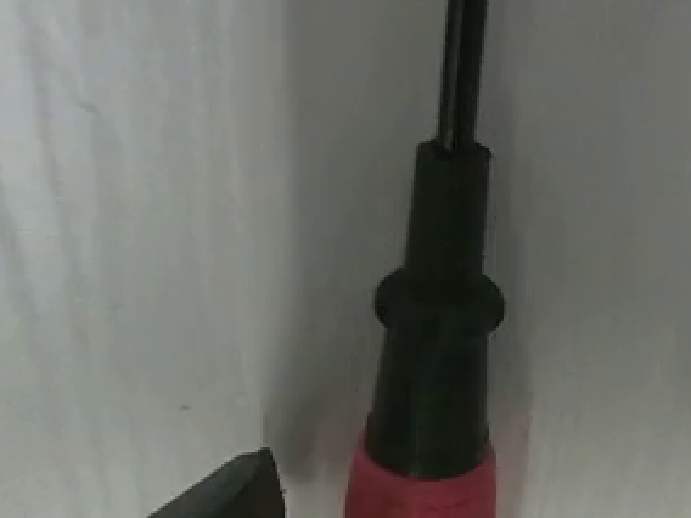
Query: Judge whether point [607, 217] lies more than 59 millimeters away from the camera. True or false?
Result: true
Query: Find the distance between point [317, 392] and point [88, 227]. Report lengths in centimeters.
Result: 3.8 centimeters
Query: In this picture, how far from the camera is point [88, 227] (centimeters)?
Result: 14.0 centimeters
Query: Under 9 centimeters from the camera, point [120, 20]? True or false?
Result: false
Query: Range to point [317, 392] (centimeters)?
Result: 15.1 centimeters
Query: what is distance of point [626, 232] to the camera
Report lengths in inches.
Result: 5.3 inches
